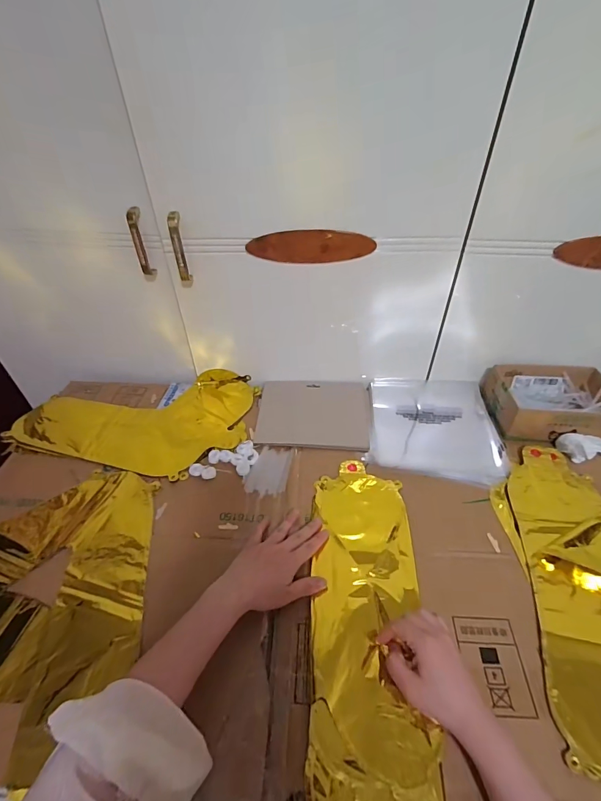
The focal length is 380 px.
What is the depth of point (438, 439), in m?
0.642
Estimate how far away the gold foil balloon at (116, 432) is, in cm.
68.2
